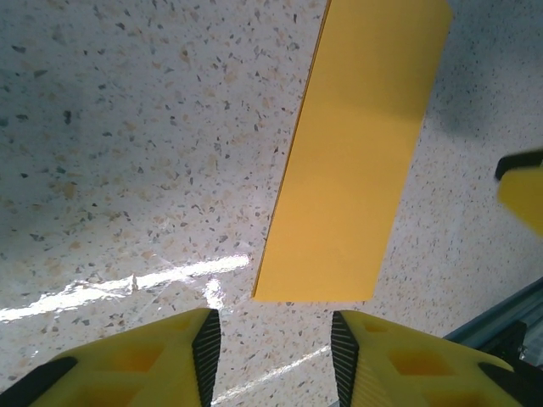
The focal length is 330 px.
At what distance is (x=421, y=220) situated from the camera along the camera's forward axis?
0.247 meters

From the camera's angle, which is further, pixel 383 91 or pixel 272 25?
pixel 383 91

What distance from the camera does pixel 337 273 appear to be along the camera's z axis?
0.204 metres

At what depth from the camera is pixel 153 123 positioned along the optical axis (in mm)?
124

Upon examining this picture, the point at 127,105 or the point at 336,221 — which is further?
the point at 336,221

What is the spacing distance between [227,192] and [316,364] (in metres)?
0.134

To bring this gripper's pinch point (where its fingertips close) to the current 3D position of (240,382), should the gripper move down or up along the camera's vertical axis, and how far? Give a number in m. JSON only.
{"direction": "down", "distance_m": 0.063}

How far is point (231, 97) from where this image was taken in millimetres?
140

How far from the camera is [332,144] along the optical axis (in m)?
0.178

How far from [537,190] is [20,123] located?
0.189 meters

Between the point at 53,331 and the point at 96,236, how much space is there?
0.124 feet

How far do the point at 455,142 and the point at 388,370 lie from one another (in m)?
0.240

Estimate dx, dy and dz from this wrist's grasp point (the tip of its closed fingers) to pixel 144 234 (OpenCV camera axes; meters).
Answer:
(-0.052, -0.022, 0.038)

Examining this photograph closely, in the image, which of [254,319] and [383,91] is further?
[383,91]

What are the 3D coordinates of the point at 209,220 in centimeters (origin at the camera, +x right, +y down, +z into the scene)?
(-2.7, 0.8, 14.6)

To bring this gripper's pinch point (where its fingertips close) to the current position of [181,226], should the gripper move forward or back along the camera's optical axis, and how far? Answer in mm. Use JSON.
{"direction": "forward", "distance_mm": 46}

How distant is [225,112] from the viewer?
139mm

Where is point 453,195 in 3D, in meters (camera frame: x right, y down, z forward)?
(0.149, -0.006, 0.268)

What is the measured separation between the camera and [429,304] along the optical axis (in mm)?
283

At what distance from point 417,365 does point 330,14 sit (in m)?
0.156

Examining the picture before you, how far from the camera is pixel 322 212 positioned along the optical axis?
0.185 meters

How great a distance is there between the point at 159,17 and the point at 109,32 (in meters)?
0.019

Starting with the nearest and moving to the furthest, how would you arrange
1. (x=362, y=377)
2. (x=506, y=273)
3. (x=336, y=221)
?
(x=362, y=377)
(x=336, y=221)
(x=506, y=273)

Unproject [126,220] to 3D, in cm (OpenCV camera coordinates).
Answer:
(-5.5, 0.7, 12.6)

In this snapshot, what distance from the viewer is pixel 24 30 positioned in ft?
0.320

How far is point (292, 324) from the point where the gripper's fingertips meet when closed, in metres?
0.104

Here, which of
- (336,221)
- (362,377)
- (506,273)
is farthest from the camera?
(506,273)
